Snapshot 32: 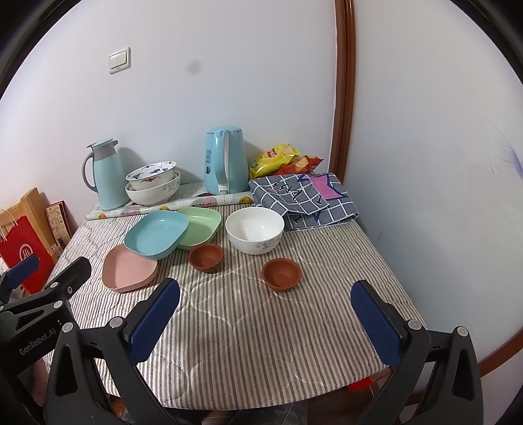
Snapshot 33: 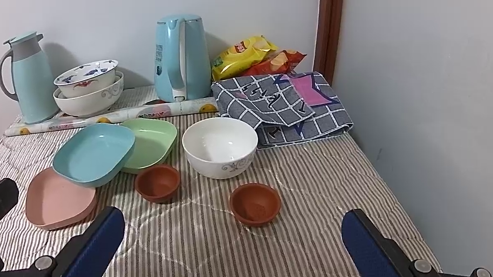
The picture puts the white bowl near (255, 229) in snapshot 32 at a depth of 46.6 cm.
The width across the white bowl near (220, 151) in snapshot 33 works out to 11.9 cm.
